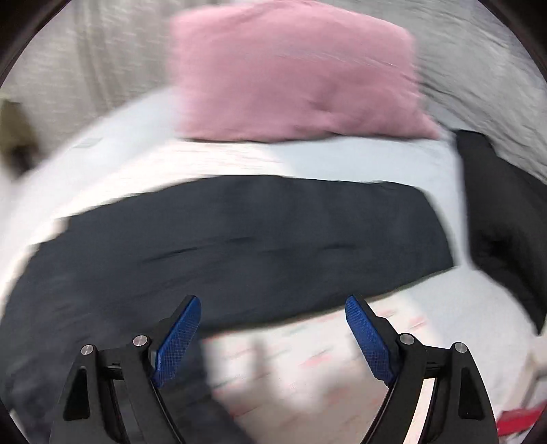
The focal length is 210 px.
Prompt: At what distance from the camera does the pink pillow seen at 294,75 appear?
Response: Estimated at 314 mm.

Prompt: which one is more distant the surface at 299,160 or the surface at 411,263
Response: The surface at 299,160 is further.

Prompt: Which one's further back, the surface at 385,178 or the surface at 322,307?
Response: I think the surface at 385,178.

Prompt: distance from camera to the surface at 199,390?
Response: I'd say 143 mm.

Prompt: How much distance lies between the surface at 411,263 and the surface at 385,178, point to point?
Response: About 164 mm.

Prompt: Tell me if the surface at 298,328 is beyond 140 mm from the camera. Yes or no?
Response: Yes

